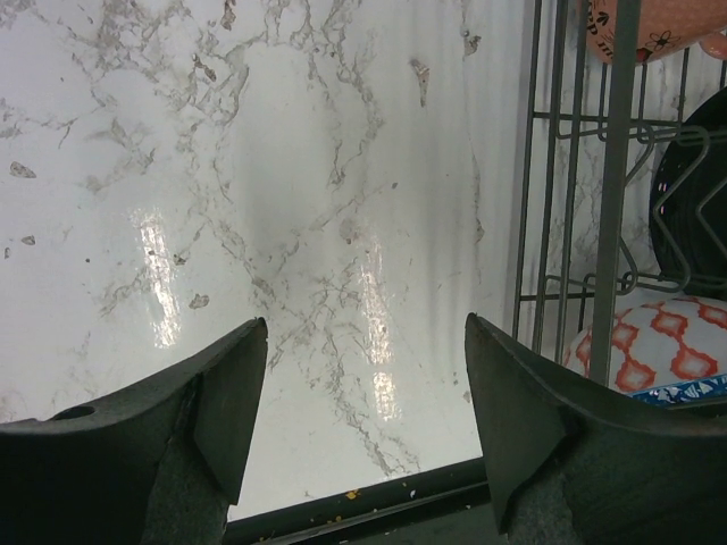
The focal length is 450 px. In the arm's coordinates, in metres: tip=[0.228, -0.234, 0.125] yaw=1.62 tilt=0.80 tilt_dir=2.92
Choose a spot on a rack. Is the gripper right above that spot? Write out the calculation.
Rack: pixel (613, 170)
Where the gripper would land: (315, 284)
Offset right in the picture ≈ 0.104 m
Offset up in the picture ≈ 0.055 m
Picture right, in the arm's axes = (cos(yaw), sin(yaw)) = (cos(1.62), sin(1.62)) = (-0.049, 0.999)
Picture up, in the arm's axes = (-sin(yaw), cos(yaw)) = (-0.999, -0.049)
Move = offset right · picture right + offset up · picture up = 0.104 · (-0.049, 0.999) + 0.055 · (-0.999, -0.049) = (-0.060, 0.101) m
Target = tip + move = (0.228, -0.234) + (-0.060, 0.101) = (0.168, -0.133) m
Distance to move = √((-0.060)² + 0.101²) = 0.117 m
Lined up (within 0.02 m)? 0.117 ≥ 0.02, so no
